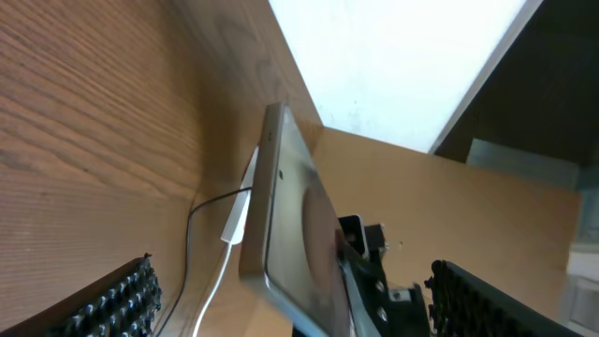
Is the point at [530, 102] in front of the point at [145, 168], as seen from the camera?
no
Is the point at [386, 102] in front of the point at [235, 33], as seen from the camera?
no
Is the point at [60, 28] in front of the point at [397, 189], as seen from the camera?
yes
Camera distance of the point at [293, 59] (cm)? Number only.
66.7
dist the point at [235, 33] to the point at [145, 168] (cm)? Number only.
23.4
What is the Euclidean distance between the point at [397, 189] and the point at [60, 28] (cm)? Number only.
87.5
